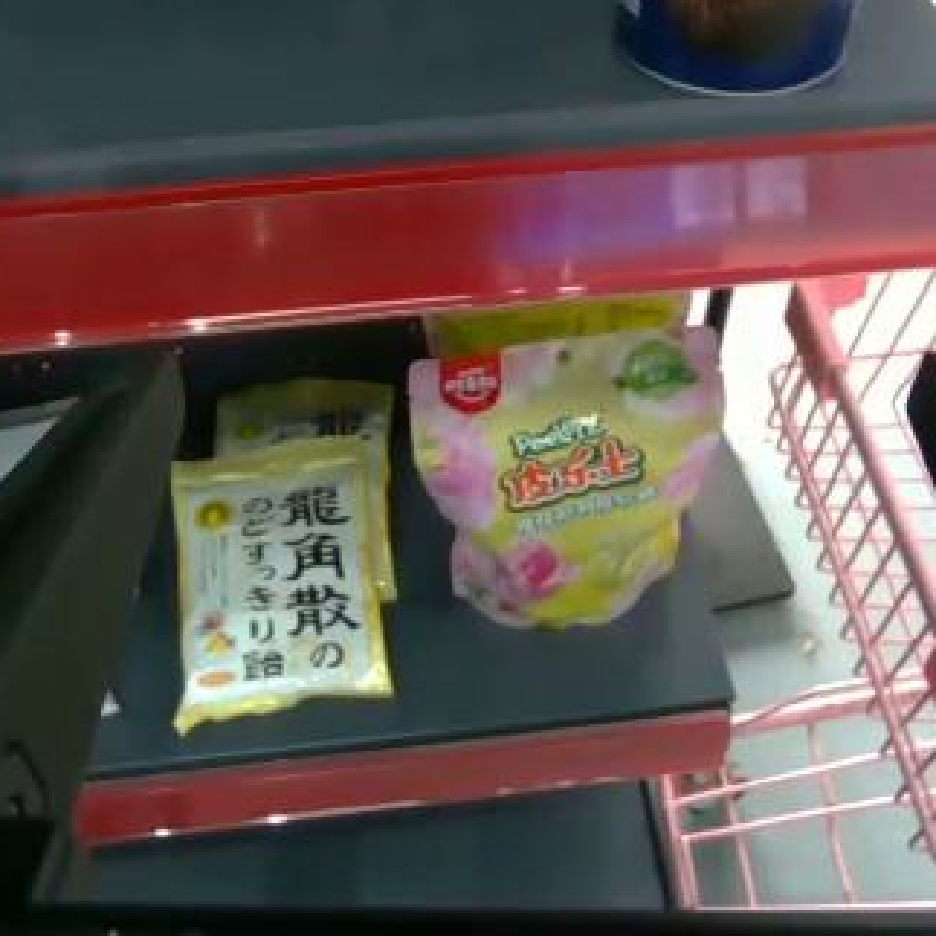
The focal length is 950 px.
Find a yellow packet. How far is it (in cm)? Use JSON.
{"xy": [282, 615], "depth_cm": 59.9}
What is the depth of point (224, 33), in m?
0.285
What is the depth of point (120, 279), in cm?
24.4
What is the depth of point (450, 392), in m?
0.511
